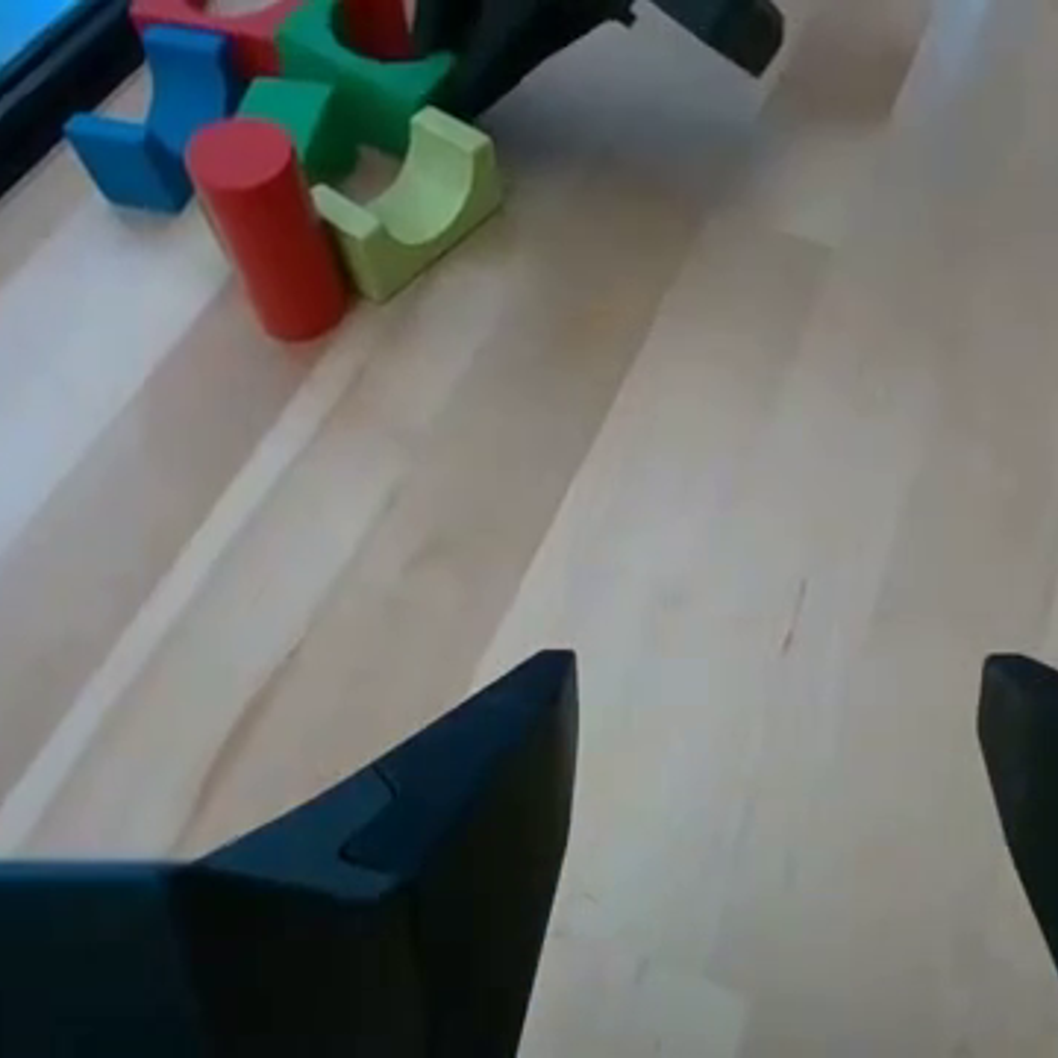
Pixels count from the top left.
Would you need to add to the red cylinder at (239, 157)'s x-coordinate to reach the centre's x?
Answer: yes
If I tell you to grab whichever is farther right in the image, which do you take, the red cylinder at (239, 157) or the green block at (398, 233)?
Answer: the green block
